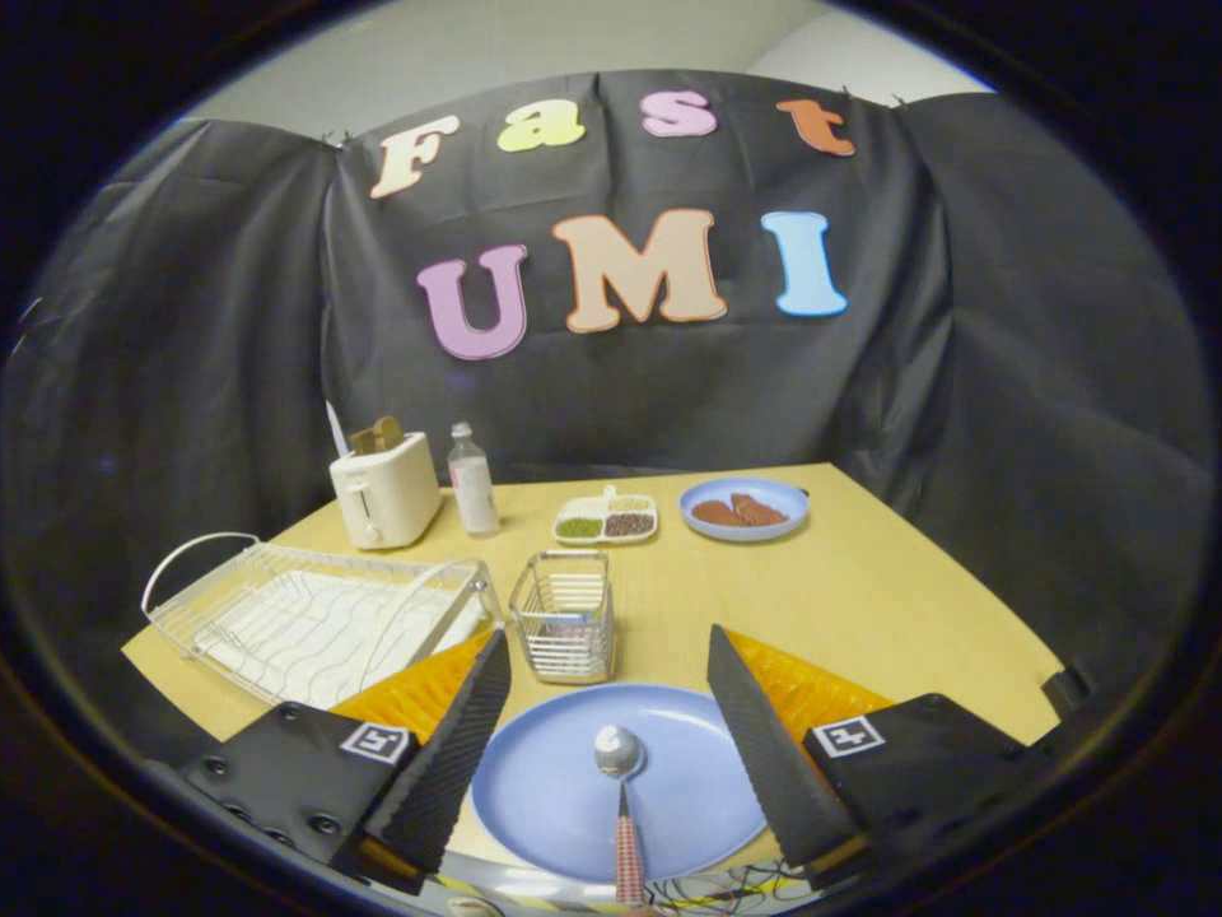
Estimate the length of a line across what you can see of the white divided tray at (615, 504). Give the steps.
True span ≈ 16.2 cm
Edges: (557, 517), (657, 512)
Span in pixels = √((657 − 557)² + (517 − 512)²) = 100 px
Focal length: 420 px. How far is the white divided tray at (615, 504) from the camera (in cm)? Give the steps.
Distance from the camera = focal length × true span ÷ span in pixels = 420 × 16.2 ÷ 100 = 68.0 cm
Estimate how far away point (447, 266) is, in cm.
85.5
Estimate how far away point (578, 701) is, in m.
0.297
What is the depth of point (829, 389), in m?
0.821
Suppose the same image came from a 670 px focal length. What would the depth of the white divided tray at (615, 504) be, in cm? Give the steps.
Distance from the camera = focal length × true span ÷ span in pixels = 670 × 16.2 ÷ 100 = 108.5 cm
